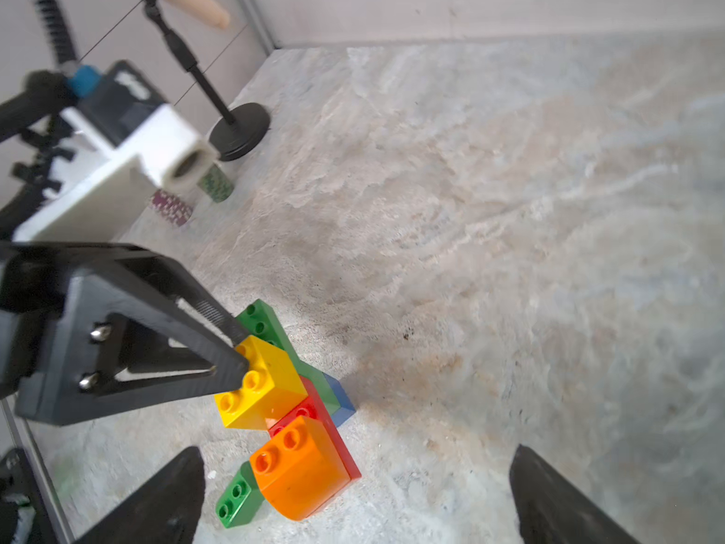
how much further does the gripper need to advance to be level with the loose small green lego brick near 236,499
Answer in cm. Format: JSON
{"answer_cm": 8.7}
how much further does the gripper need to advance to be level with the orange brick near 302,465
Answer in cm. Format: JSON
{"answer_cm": 3.2}
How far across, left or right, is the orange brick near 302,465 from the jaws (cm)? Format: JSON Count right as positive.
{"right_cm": -2.4}
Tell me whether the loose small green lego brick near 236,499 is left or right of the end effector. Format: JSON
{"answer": "left"}
